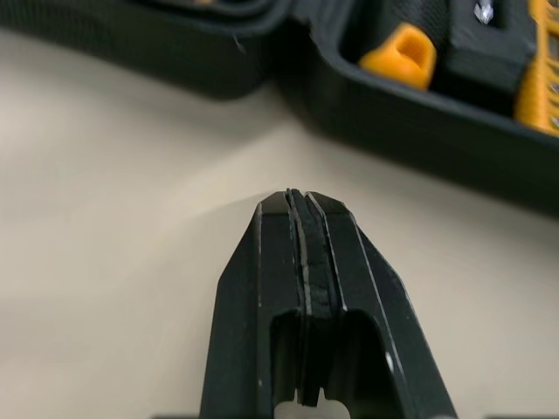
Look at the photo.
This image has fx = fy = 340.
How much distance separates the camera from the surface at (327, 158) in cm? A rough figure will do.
That's 11 centimetres.

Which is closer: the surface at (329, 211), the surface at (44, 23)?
Should be the surface at (329, 211).

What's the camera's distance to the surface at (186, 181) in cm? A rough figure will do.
Approximately 10 centimetres.

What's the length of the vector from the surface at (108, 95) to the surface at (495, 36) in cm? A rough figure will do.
Roughly 12 centimetres.

